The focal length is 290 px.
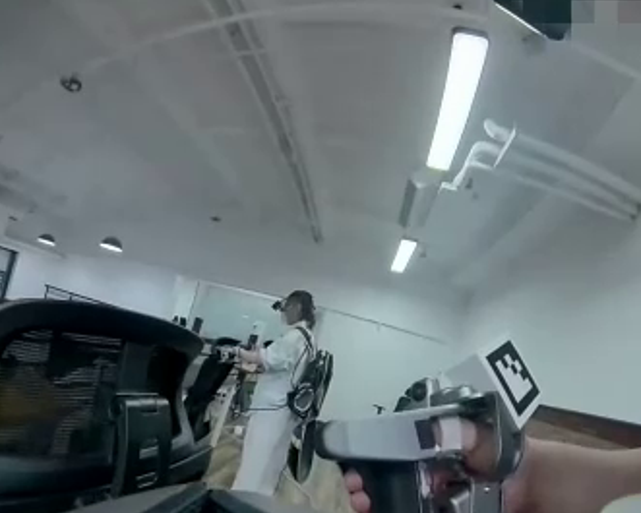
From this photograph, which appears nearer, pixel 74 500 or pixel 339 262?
pixel 74 500

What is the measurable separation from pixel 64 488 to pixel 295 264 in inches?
230.58

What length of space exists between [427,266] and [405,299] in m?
0.704

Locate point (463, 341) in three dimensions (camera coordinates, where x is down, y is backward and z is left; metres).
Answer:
(1.338, -5.181, -2.580)

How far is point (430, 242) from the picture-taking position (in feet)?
15.668

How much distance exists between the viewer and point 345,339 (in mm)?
5474

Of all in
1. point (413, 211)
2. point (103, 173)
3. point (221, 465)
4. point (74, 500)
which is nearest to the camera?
point (74, 500)

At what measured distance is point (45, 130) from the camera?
307.9 centimetres

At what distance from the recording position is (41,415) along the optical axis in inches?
6.15

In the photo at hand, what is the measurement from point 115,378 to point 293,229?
581.4 centimetres

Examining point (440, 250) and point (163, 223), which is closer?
point (440, 250)

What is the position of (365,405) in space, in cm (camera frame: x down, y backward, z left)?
(258.8, -501.2, -94.2)

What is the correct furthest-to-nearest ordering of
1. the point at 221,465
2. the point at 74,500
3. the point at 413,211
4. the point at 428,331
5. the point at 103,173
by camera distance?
the point at 428,331, the point at 103,173, the point at 413,211, the point at 221,465, the point at 74,500

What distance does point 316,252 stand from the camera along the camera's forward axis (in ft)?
19.890

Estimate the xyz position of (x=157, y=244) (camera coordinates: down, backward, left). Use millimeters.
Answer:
(-417, -5880, 3490)

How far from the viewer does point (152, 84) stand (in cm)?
276.7

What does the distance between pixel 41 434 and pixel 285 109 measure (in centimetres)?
328.4

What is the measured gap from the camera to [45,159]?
369.1cm

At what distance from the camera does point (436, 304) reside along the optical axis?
221.57 inches

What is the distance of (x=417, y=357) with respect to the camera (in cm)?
531.3

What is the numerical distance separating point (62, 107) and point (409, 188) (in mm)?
4121

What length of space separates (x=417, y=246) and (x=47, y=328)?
411.1 centimetres

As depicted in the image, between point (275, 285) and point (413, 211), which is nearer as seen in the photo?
point (413, 211)
